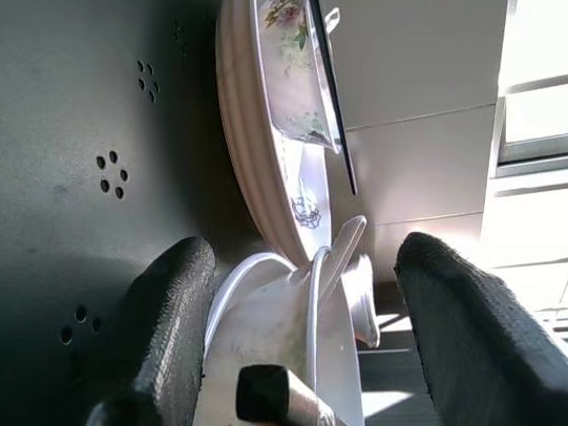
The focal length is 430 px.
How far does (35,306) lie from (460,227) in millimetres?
763

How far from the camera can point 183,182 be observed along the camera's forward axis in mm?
177

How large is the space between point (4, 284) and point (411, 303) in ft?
0.28

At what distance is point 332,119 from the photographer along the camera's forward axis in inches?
13.35

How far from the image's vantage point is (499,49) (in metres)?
0.51

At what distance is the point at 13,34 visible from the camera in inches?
3.77

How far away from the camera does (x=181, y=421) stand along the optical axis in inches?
2.69

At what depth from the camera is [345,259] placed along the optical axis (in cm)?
19.0

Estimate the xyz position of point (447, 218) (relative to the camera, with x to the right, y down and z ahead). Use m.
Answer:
(0.282, 0.010, 0.742)

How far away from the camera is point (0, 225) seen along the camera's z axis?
0.08 metres

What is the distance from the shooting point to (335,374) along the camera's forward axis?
0.740 feet

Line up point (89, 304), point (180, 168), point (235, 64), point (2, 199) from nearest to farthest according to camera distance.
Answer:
point (2, 199) → point (89, 304) → point (180, 168) → point (235, 64)

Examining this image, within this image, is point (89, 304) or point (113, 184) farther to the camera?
point (113, 184)

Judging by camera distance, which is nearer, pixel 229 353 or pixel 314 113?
pixel 229 353

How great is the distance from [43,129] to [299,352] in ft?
0.31

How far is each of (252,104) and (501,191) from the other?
776mm

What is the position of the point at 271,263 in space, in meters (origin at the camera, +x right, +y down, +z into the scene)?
(-0.006, 0.024, 0.202)

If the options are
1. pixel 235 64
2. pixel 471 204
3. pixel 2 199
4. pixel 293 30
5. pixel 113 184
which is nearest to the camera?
pixel 2 199

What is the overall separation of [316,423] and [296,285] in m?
0.08

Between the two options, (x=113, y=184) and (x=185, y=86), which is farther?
(x=185, y=86)

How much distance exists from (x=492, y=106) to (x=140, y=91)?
0.54m

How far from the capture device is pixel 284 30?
0.27 m

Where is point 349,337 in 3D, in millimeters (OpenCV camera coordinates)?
(36, 68, 233)
